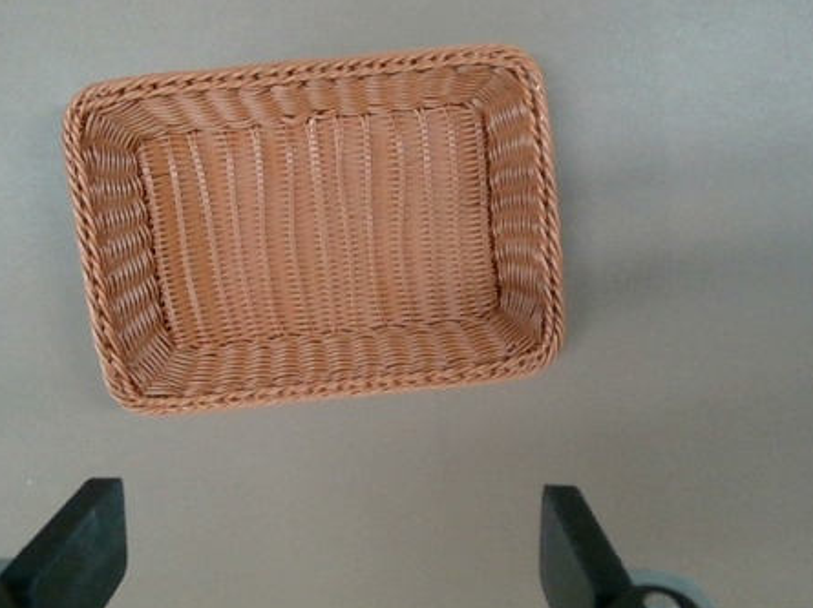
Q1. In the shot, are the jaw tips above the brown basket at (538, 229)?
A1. No.

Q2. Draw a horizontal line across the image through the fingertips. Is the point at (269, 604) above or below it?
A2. Below.

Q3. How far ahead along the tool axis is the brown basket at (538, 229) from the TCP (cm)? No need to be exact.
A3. 37 cm.

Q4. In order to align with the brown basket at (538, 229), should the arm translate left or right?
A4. Right.

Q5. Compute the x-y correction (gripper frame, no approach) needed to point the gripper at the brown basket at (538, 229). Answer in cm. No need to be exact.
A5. Right 13 cm; up 5 cm.

